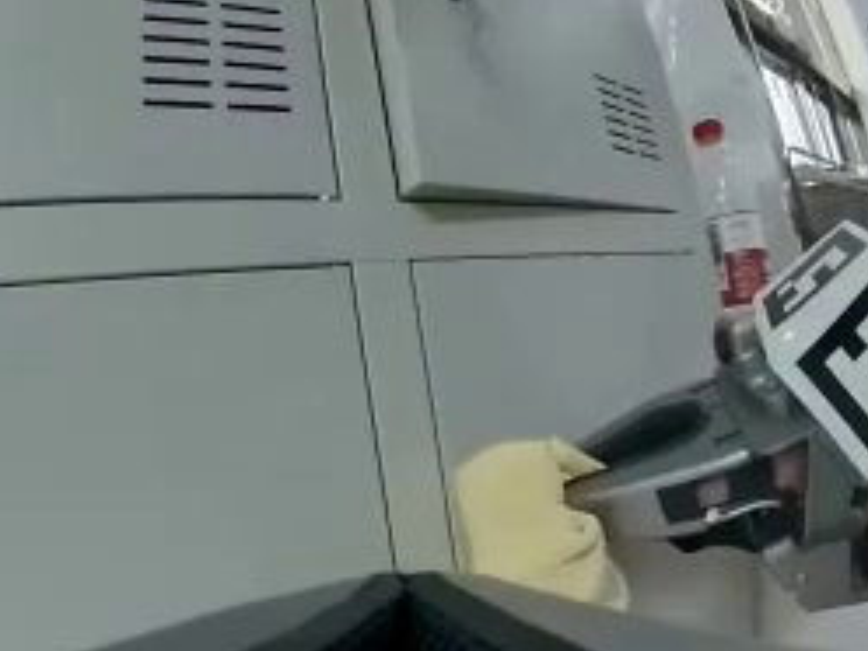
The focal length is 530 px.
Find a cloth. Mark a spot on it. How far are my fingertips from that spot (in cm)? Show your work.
Where the fingertips would meet: at (429, 560), depth ≈ 11.0 cm
Cloth: at (533, 519), depth ≈ 22.3 cm
Ahead = object depth − fingertip depth = 22.3 − 11.0 = 11.3 cm
Right of the fingertips ≈ 5.5 cm
Down from the fingertips ≈ 3.7 cm
Total distance = √(ahead² + right² + down²) = √(11.3² + 5.5² + 3.7²) = 13.1 cm
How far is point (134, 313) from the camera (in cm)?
19.2
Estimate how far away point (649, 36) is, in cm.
41.2
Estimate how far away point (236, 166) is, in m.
0.22
